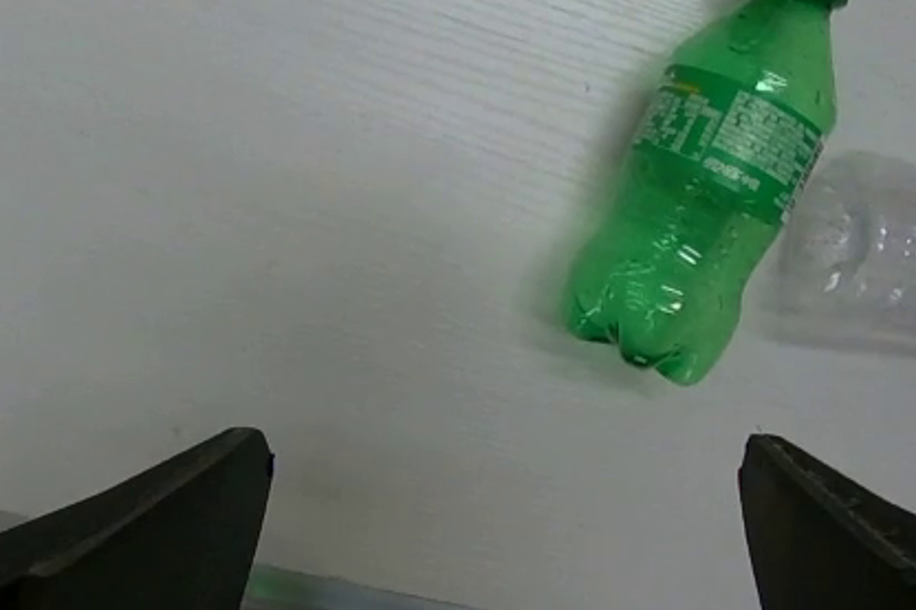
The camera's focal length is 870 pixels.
Does the green bottle appear on the left or right relative to the tool tip? Tell me briefly.

Right!

if the hand moves 7 centimetres straight ahead, does it still fall short of the green bottle

Yes

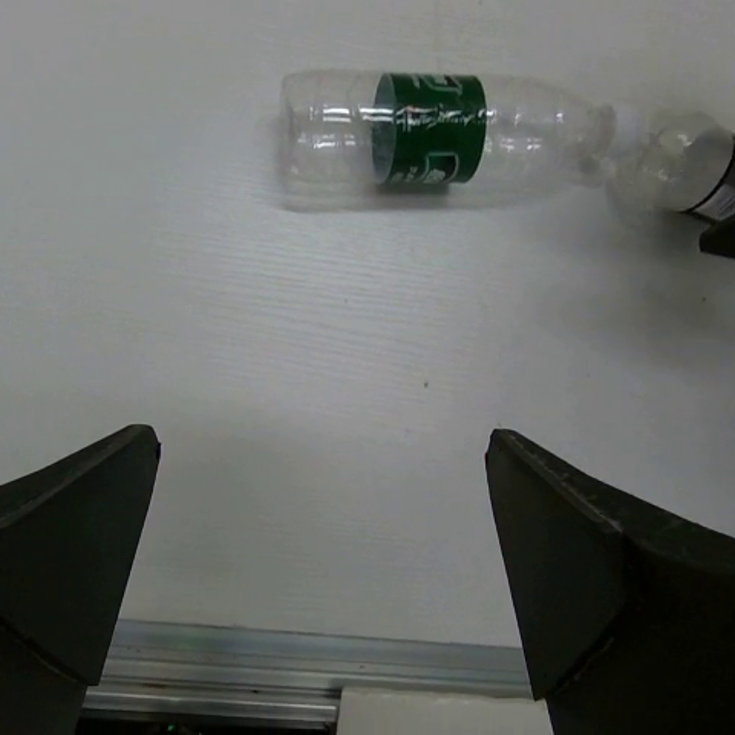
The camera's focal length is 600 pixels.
Does the bottle at (493, 138) appear on the left or right relative to the tool tip? Tell me briefly.

Right!

if the hand moves 50 centimetres straight ahead, does it still fall short of the bottle at (493, 138)

No

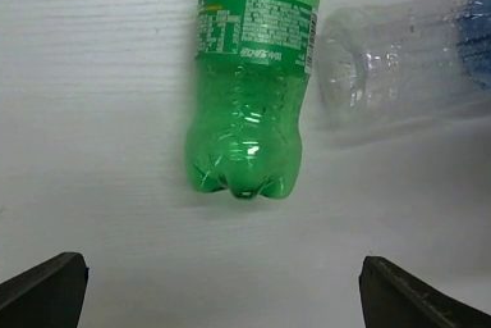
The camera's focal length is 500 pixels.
Does the bottle at (257, 7) appear on the left or right relative to the tool tip? Tell me briefly.

Right!

if the hand moves 30 centimetres straight ahead, does it still fall short of the bottle at (257, 7)

No

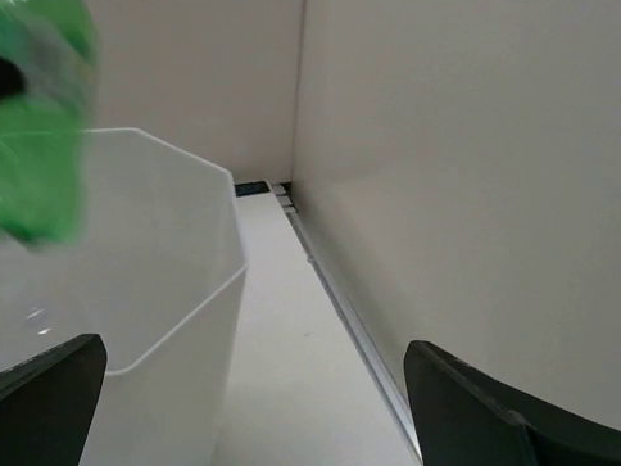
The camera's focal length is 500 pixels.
Does the green bottle appear on the left or right relative to the tool tip? Tell me briefly.

Left!

if the hand moves 20 centimetres straight ahead, does it still fall short of the green bottle

No

